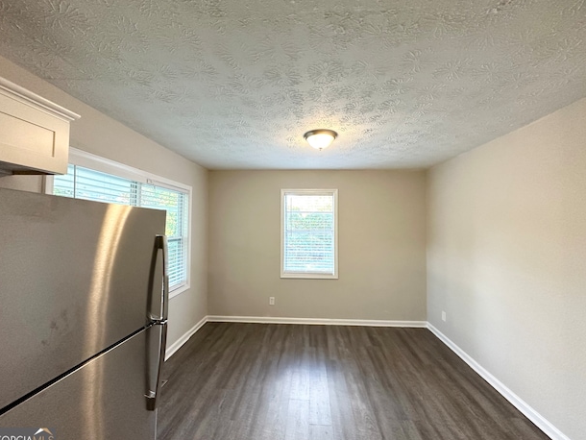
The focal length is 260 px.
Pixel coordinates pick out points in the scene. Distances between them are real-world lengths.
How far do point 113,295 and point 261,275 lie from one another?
126 inches

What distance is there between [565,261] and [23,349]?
9.78 feet

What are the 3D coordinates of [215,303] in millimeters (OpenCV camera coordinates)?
(-1272, 1368, 4243)

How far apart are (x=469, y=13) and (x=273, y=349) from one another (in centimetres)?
344

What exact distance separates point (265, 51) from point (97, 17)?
71cm

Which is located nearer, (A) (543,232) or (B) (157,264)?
(B) (157,264)

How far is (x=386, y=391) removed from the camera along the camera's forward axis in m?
2.41

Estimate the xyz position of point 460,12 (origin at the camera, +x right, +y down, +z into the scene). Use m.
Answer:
(0.68, -0.84, 1.03)

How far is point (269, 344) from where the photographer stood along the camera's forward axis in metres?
3.38

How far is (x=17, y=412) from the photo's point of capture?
74 centimetres

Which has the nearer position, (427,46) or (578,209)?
(427,46)

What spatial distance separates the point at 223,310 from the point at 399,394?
9.27 feet

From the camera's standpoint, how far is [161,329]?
1.41 m

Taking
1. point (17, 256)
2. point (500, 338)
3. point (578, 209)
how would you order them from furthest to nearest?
point (500, 338) → point (578, 209) → point (17, 256)

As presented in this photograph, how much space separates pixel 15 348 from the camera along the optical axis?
74cm

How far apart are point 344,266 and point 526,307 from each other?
7.53ft

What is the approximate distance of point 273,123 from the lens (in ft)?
7.22

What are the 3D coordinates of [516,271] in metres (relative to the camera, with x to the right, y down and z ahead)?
(2.01, 0.46, 2.31)

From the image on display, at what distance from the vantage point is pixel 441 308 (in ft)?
11.8

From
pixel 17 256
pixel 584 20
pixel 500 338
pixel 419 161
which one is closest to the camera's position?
pixel 17 256

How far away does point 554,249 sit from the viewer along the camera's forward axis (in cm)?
194

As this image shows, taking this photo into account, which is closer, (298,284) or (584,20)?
(584,20)

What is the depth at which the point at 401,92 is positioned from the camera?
65.8 inches
